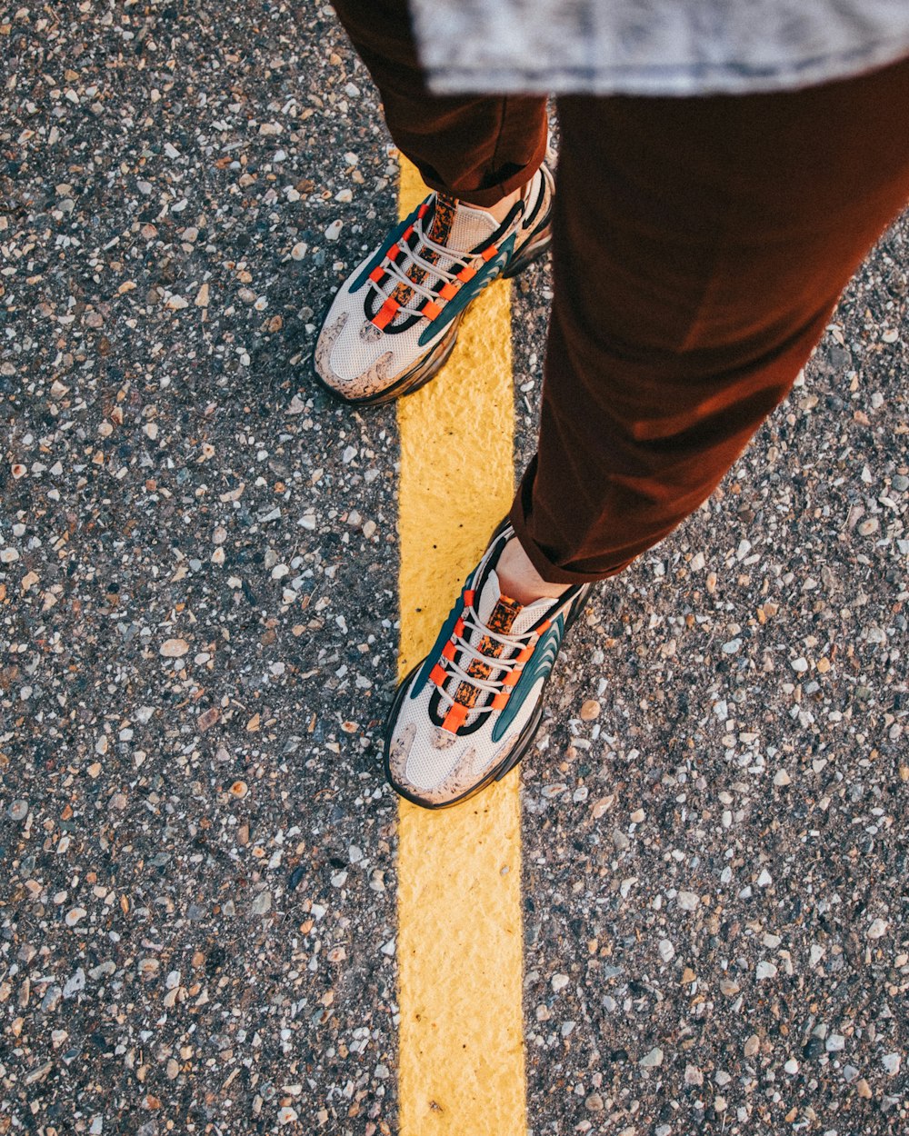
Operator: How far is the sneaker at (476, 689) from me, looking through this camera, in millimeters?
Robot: I'd say 943 mm.
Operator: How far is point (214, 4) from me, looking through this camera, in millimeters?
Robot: I'd say 1167 mm.
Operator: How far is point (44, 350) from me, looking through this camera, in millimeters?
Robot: I'd say 1072 mm.
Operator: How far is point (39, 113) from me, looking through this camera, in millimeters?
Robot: I'd say 1137 mm.
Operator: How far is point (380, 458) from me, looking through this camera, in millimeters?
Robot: I'd say 1053 mm.
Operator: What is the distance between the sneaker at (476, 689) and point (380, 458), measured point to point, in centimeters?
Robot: Roughly 24.5 cm in a straight line.
